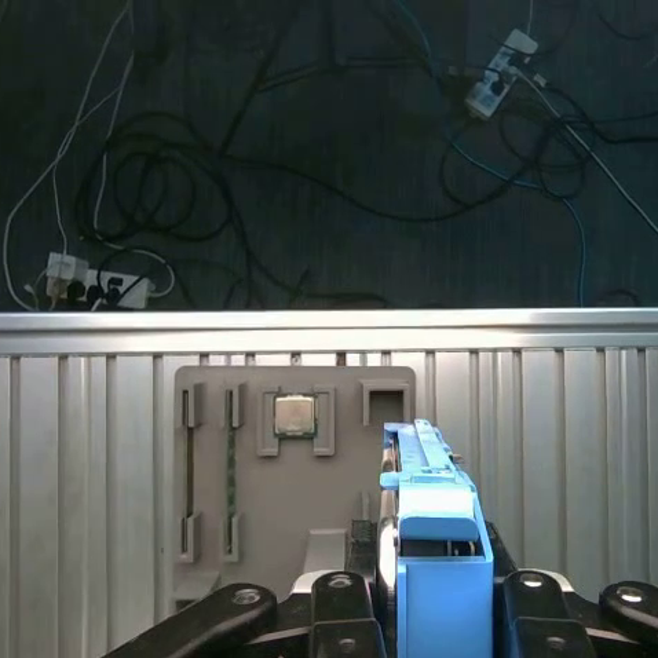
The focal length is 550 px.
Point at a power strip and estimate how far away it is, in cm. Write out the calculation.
Location: (490, 90)
Edges: (473, 115), (527, 36)
Apparent size = sqrt((527 - 473)^2 + (115 - 36)^2) = 96 px
Actual size: about 24.7 cm
Depth = focal length * actual size / apparent size = 550 * 24.7 / 96 = 141.5 cm
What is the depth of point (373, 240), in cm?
131.5
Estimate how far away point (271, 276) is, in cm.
129.5
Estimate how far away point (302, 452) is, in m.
0.467
